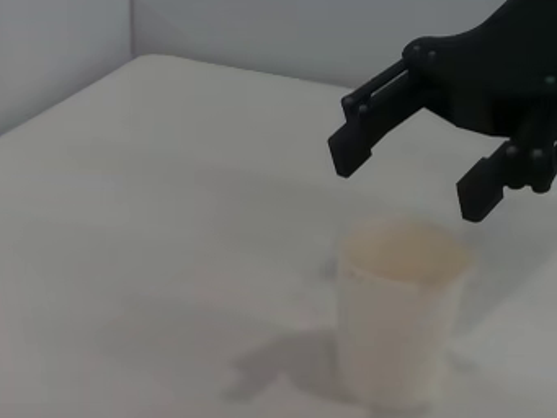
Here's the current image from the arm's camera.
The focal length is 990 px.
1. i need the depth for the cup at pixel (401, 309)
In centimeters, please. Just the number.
47.6
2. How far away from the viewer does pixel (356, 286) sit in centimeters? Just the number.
48.1
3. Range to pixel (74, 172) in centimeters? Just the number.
74.1
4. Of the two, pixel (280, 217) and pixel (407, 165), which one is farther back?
pixel (407, 165)
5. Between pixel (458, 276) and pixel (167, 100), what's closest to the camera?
pixel (458, 276)
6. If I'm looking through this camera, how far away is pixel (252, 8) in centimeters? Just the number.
97.9
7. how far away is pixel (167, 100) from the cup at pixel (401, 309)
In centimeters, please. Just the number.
47.5
